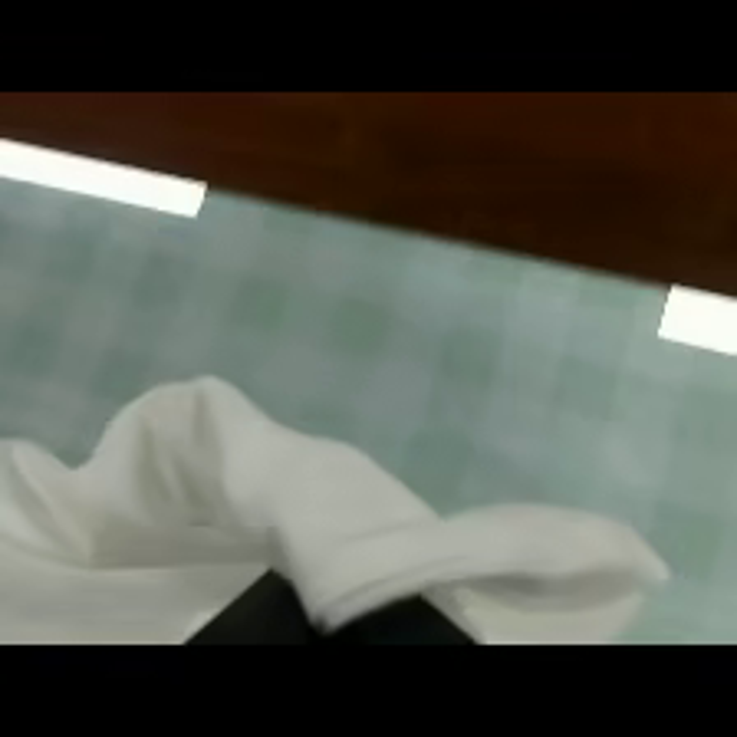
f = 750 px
proximity winner the point at (689, 409) vs the point at (264, 248) = point at (689, 409)
d(the point at (67, 212), the point at (264, 248)) (inches) = 6.3
the point at (370, 366) observed depth (inches) = 20.2
the point at (57, 389) depth (inches) = 21.4
measured depth of the point at (67, 212) (inches) = 22.7
distance camera to the point at (715, 514) (inches) = 17.9
the point at (110, 176) → the point at (689, 409) length (inches) = 17.8
